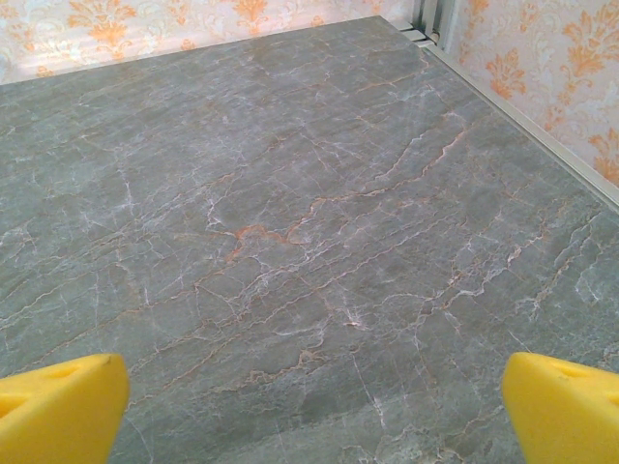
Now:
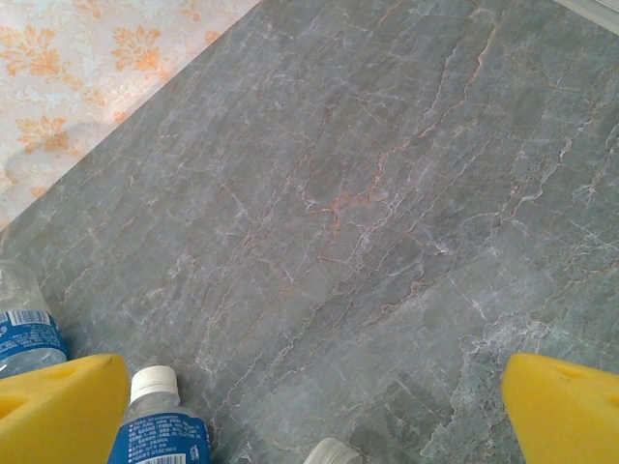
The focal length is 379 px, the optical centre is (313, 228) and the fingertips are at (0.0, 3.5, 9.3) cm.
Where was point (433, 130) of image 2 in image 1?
[382, 194]
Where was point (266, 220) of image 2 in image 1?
[151, 223]
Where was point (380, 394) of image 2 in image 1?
out of view
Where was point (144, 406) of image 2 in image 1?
out of view
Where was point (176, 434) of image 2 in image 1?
out of view
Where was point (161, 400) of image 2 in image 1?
out of view
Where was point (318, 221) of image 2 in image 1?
[215, 244]
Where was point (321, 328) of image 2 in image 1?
[155, 378]
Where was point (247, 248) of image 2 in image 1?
[108, 247]
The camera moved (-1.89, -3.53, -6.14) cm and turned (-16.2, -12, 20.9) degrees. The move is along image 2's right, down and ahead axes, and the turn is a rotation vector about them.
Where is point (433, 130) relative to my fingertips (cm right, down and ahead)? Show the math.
Match in image 1: (382, 194)
Lens distortion: small
With the camera's turn undone = (382, 194) rotated by (16.2, 12, -20.9) degrees = (436, 34)
Parallax in y = 34 − 130 = -96 px
Pixels from centre = 34 − 228 = -194 px
Depth = (focal length × move down − pixels from centre × move ahead) / parallax = (379 × (-3.53) − (-194) × (-6.14)) / (-96) = (-1337.87 − 1191.16) / (-96) = -2529.03 / (-96) = 26.3 cm
Right of the camera = (x − centre x) × depth / focal length = (433 − 313) × 26.3 / 379 = 8.3 cm
Down from the camera = (y − centre y) × depth / focal length = (130 − 228) × 26.3 / 379 = -6.8 cm
From the fingertips = (right, down, depth) − fingertips = (8.3, -6.8, 26.3) − (0.0, 3.5, 9.3) = (8.3, -10.3, 17.0) cm
Would the fingertips close on that exact spot? no
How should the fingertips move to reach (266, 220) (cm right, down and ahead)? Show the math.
Match in image 1: (151, 223)
Lens distortion: small
With the camera's turn undone = (151, 223) rotated by (16.2, 12, -20.9) degrees = (224, 162)
Parallax in y = 162 − 220 = -58 px
Pixels from centre = 162 − 228 = -66 px
Depth = (focal length × move down − pixels from centre × move ahead) / parallax = (379 × (-3.53) − (-66) × (-6.14)) / (-58) = (-1337.87 − 405.24) / (-58) = -1743.11 / (-58) = 30.1 cm
Right of the camera = (x − centre x) × depth / focal length = (266 − 313) × 30.1 / 379 = -3.7 cm
Down from the camera = (y − centre y) × depth / focal length = (220 − 228) × 30.1 / 379 = -0.6 cm
From the fingertips = (right, down, depth) − fingertips = (-3.7, -0.6, 30.1) − (0.0, 3.5, 9.3) = (-3.7, -4.1, 20.8) cm
Would the fingertips close on that exact spot? no
